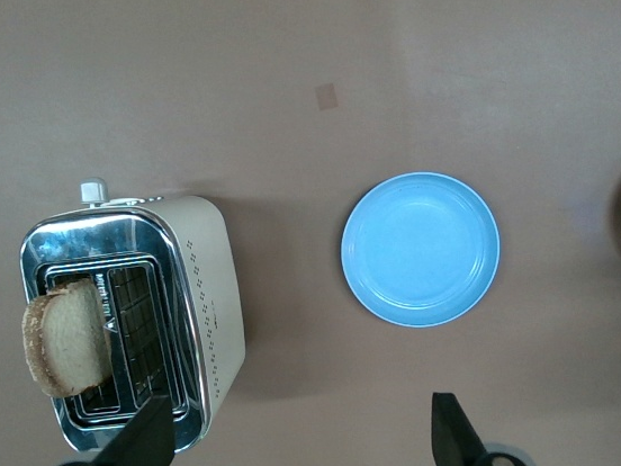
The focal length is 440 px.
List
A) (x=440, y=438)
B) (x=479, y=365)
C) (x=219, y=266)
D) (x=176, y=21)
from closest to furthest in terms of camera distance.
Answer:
(x=440, y=438), (x=219, y=266), (x=176, y=21), (x=479, y=365)

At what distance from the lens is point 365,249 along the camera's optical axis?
55.9cm

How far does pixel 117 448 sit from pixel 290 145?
0.469 metres

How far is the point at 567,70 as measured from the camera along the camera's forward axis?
1.700ft

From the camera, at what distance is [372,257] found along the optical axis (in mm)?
560

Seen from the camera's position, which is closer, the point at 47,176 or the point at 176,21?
the point at 176,21

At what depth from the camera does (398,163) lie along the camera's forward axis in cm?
54.9

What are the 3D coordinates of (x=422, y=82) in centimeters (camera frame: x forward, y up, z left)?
(53.3, 18.6, -13.8)

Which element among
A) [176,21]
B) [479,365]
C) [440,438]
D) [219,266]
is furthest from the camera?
[479,365]

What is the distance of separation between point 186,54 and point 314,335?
0.396 m

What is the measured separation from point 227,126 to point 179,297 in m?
0.246

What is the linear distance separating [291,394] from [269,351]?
0.070 metres

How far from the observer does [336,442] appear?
2.014ft

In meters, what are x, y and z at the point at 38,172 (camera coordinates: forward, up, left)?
(0.583, 0.078, 0.353)

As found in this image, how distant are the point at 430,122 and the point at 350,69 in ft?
0.389

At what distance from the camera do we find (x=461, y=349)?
0.580m

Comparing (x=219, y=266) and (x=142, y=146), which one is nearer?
(x=219, y=266)

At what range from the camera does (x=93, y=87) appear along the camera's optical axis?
0.562m

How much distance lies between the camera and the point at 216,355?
0.457 metres

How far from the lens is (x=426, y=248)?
55.5cm

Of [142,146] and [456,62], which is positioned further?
[142,146]

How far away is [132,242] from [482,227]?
0.402 m

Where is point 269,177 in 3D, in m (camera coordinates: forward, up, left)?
(0.563, 0.071, 0.052)
